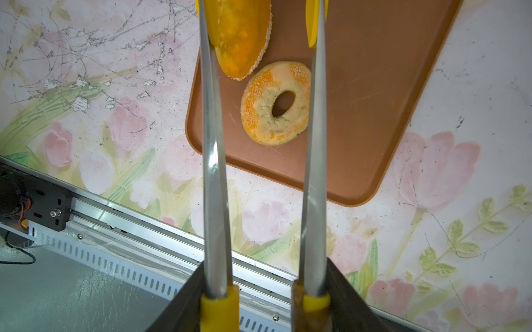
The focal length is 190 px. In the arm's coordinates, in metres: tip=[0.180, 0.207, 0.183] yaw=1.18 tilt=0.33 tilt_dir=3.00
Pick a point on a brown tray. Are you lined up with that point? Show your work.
Brown tray: at (385, 39)
Spot straight below the gripper: (274, 183)
Gap right in the picture ≈ 0.128 m
Gap up in the picture ≈ 0.166 m
Picture right, in the arm's axes = (cos(yaw), sin(yaw)) = (cos(1.18), sin(1.18)) = (0.381, 0.925)
Picture up, in the arm's axes = (-sin(yaw), cos(yaw)) = (-0.925, 0.381)
Move = gap right × picture right + gap up × picture up = 0.128 × (0.381, 0.925) + 0.166 × (-0.925, 0.381) = (-0.105, 0.182) m
Target = tip + move = (0.180, 0.207) + (-0.105, 0.182) = (0.075, 0.389) m
Distance to move = √((-0.105)² + 0.182²) = 0.210 m
Lined up (within 0.02 m)? 0.210 ≥ 0.02, so no
